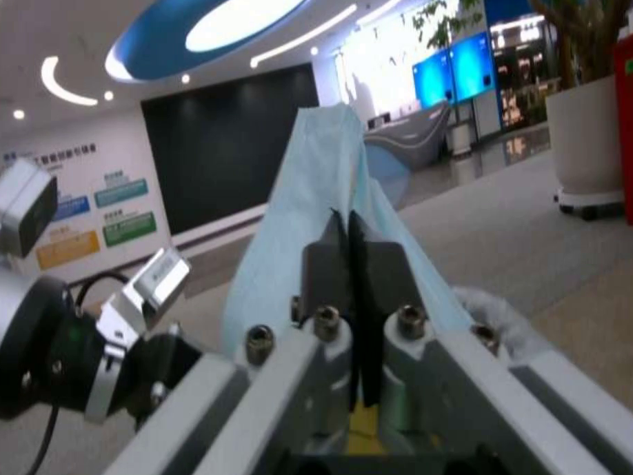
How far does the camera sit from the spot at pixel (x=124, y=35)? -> 450.1 cm
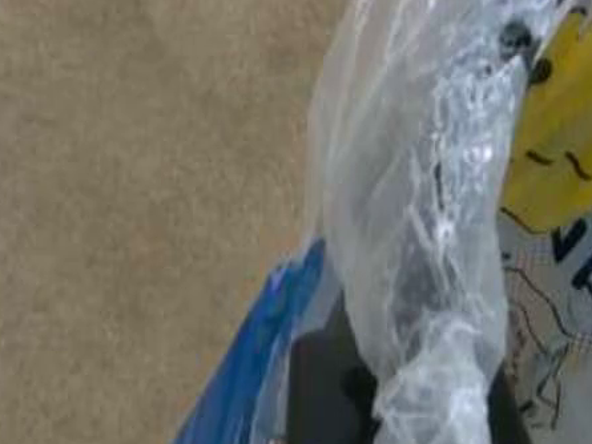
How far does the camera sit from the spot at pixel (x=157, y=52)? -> 50.0 cm
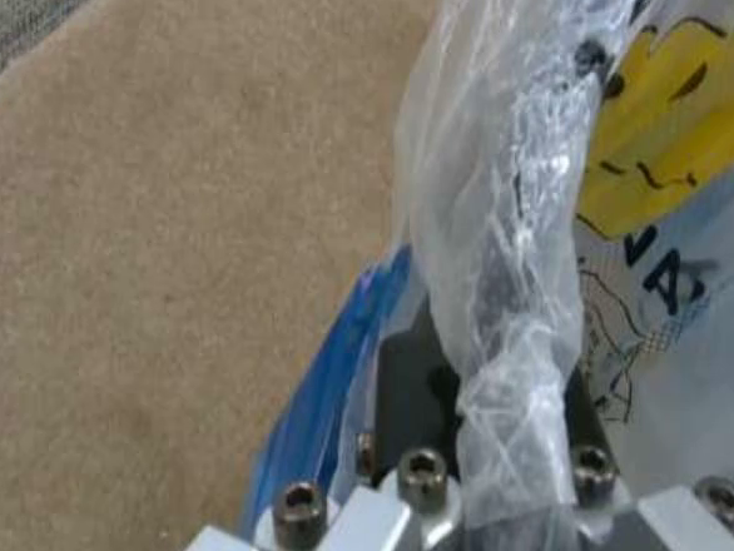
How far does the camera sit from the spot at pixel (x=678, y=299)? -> 21.8 cm
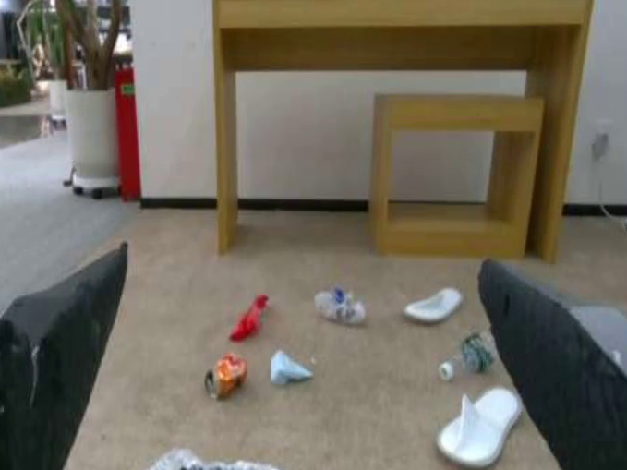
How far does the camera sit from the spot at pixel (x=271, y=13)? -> 161.3 cm
